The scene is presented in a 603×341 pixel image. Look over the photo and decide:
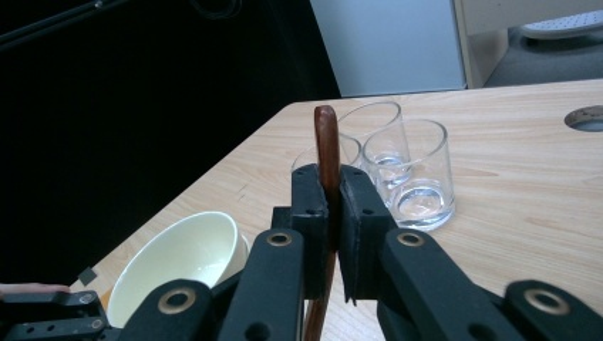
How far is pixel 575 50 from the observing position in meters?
1.46

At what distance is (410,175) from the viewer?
0.25 m

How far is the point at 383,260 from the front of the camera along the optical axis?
0.07 meters

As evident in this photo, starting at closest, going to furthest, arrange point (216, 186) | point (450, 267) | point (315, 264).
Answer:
point (450, 267)
point (315, 264)
point (216, 186)

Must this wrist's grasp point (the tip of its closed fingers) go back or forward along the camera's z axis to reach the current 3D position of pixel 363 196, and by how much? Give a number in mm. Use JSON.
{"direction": "back", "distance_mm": 26}

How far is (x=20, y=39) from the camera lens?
101.1 cm

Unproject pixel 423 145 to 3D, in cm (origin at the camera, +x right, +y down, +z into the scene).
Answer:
(11.9, -2.4, 30.0)

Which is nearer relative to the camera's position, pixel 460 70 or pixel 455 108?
pixel 455 108

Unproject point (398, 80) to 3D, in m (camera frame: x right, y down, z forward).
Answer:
(0.539, -0.494, 1.686)

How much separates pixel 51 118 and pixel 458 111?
1295 mm

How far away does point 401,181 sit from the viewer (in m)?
0.26

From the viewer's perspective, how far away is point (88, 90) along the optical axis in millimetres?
1160

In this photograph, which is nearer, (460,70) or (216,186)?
(216,186)

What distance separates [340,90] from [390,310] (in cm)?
199.2

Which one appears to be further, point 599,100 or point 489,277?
point 599,100

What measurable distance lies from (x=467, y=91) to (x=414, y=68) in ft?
4.11

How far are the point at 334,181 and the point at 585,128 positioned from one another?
35.2 centimetres

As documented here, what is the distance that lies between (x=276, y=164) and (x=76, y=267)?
114.5 cm

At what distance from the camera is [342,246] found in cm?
9.2

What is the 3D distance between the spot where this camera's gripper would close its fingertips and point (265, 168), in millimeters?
419

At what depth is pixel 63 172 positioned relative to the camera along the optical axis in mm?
1131

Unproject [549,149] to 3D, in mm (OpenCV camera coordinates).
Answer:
(248, -20, 305)

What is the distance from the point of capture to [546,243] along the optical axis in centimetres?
23.4

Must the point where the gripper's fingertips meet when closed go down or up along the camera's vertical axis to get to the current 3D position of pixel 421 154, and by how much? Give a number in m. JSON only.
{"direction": "up", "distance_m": 0.023}

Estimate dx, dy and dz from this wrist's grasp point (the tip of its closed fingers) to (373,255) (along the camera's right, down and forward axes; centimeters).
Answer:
(1.0, 1.5, -3.3)

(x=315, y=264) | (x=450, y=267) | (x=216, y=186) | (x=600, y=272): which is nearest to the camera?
(x=450, y=267)

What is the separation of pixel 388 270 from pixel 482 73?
179.4 centimetres
